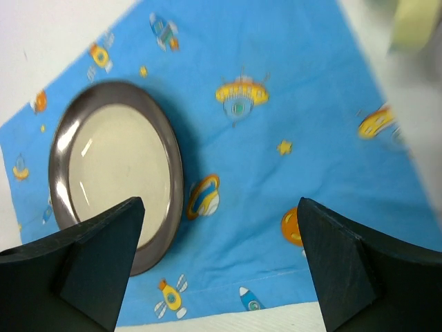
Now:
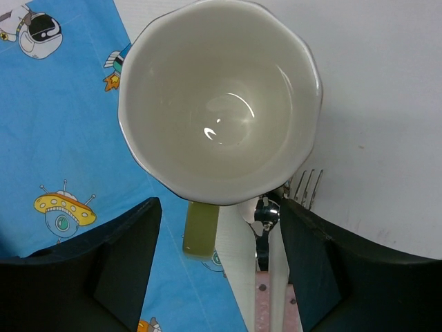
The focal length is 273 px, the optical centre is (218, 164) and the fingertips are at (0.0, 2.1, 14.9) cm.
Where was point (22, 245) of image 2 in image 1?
[205, 134]
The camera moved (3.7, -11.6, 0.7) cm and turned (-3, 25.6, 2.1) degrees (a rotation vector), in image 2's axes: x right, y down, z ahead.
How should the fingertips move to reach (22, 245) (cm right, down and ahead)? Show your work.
In image 1: (205, 134)
Lens distortion: small
Corrected for the turn = (205, 134) rotated by (3, -25.6, -2.1) degrees = (69, 117)
Parallax in y = 117 - 245 = -128 px
Pixels from centre = 117 - 164 = -47 px
Depth = (focal length * move down - pixels from centre * move ahead) / parallax = (273 * (-11.6) - (-47) * 0.7) / (-128) = (-3166.8 - (-32.9)) / (-128) = -3133.9 / (-128) = 24.5 cm
Right of the camera ≈ -17.9 cm
Down from the camera ≈ 7.4 cm
Offset = (right, down, depth) - fingertips = (-17.9, 7.4, 24.5) - (0.0, 2.1, 14.9) = (-17.9, 5.3, 9.6) cm
Would closing now pinch that exact spot? no
